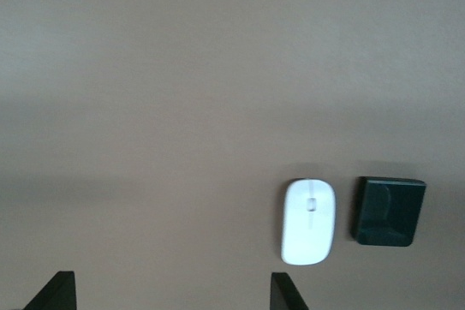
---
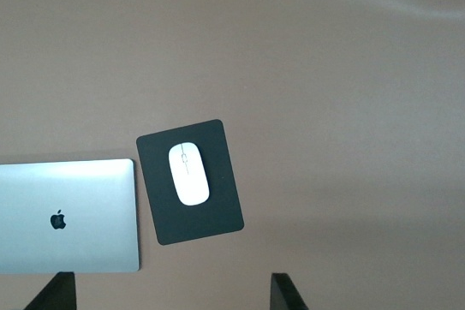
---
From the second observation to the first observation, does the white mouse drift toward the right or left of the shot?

Right.

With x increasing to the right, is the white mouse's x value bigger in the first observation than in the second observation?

Yes.

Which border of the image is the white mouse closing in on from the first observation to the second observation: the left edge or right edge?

Left edge.

